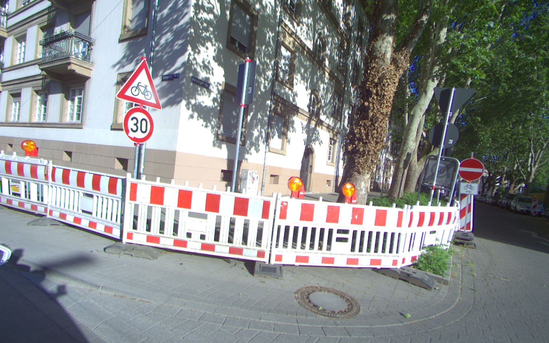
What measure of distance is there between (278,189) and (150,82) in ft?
31.9

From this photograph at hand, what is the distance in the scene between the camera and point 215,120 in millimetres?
9914

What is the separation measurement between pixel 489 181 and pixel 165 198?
91.3m

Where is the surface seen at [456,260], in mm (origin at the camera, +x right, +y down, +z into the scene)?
(3760, 1631, 5865)

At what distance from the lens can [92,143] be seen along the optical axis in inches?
448

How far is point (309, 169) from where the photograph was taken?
17484 mm

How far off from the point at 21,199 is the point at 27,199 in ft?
1.04

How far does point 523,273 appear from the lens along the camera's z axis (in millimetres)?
5593

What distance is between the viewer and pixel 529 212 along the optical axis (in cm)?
2244

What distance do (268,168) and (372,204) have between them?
4.82 metres

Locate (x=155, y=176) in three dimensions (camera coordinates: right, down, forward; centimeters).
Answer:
(-391, -8, 918)

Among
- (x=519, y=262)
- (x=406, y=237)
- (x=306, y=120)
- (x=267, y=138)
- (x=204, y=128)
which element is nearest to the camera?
(x=406, y=237)

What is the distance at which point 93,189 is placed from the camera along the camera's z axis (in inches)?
181

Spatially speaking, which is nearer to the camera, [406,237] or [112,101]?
[406,237]

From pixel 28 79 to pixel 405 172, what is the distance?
63.3 feet

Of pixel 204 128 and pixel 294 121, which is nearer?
pixel 204 128

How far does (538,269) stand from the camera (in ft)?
19.9

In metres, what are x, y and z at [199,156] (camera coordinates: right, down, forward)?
(-2.55, -0.74, 9.41)

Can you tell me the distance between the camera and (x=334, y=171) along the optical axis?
67.8ft

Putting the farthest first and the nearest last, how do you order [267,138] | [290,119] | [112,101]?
[290,119] → [267,138] → [112,101]

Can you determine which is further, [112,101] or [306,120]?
[306,120]

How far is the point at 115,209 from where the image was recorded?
667cm

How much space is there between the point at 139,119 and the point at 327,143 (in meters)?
15.3
